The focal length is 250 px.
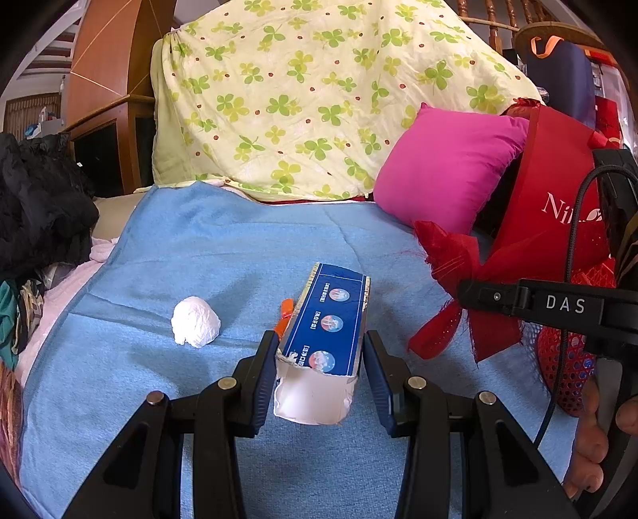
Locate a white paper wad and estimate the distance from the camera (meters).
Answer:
[195,322], 0.231 meters

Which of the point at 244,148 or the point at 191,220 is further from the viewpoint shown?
the point at 244,148

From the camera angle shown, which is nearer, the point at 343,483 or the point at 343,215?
the point at 343,483

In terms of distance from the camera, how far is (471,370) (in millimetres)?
215

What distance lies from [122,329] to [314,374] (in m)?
0.291

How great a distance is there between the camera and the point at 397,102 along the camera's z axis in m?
0.637

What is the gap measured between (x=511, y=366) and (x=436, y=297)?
0.151 metres

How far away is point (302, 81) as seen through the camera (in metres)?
0.731

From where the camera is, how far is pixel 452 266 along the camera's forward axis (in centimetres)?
16.8

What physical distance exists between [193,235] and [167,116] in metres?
0.671

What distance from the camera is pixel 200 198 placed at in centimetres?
53.8

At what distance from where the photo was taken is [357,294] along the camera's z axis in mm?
145

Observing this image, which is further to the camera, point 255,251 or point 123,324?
point 255,251

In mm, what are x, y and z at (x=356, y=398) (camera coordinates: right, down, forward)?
(34, 111, 199)

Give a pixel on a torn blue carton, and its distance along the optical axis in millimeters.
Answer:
(325, 343), 113 millimeters

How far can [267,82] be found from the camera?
0.712 m

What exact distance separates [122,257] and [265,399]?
522 mm

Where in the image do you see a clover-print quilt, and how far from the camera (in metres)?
(319,92), 0.759 metres

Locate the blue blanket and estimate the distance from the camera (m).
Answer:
(223,248), 0.435 m

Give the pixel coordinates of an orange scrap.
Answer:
(284, 315)

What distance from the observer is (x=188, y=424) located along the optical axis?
6.1 centimetres

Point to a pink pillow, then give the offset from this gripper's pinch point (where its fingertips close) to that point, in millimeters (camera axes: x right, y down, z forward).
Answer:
(450,171), offset (267, -243, 282)

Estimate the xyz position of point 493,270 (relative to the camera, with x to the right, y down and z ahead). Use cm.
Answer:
(12.3, -0.3, 14.0)
